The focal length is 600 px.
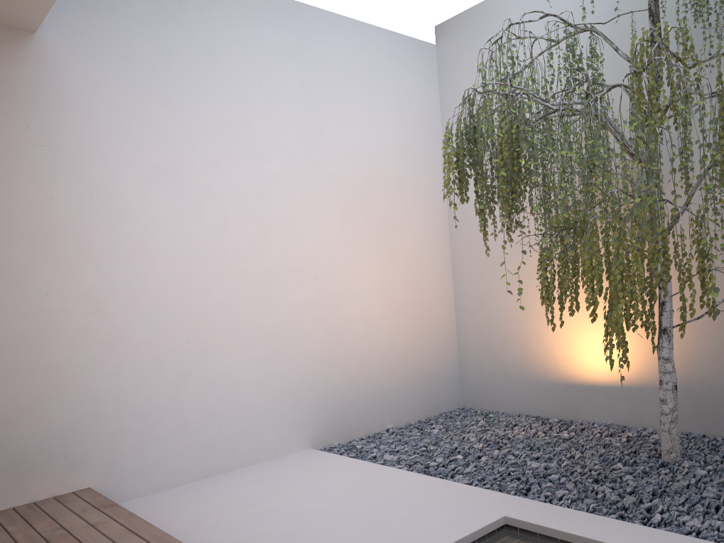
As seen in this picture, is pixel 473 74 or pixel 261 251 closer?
pixel 261 251

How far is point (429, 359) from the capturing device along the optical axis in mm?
5140

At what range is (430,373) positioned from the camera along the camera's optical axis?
5132 millimetres

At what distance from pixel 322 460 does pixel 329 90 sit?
2.68 metres

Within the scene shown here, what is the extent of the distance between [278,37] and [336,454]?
2.93 m

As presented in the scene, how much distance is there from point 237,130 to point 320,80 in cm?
78

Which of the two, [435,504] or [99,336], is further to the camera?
[99,336]

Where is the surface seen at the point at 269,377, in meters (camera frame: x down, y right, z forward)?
(0.73, -0.59, 4.37)

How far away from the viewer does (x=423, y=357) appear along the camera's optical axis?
5.10 metres

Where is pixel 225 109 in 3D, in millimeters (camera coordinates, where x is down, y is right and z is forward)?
(-1043, -857, 4366)

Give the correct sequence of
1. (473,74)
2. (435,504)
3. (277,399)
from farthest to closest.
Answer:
(473,74) → (277,399) → (435,504)

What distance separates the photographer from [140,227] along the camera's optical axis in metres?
4.03

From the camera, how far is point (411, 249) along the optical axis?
5114 millimetres

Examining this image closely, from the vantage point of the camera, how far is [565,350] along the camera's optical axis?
14.1 ft

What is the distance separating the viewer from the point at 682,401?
350 cm

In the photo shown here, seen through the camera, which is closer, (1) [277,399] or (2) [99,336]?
(2) [99,336]

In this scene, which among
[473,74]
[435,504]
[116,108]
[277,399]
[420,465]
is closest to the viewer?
[435,504]

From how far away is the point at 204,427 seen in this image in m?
4.12

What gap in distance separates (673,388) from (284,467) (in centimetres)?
251

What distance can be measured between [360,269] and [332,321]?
46 cm

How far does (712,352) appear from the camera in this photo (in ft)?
10.9

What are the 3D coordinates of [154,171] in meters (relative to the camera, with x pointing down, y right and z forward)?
(-0.58, -1.19, 4.10)

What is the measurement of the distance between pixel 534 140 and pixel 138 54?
2.52 metres
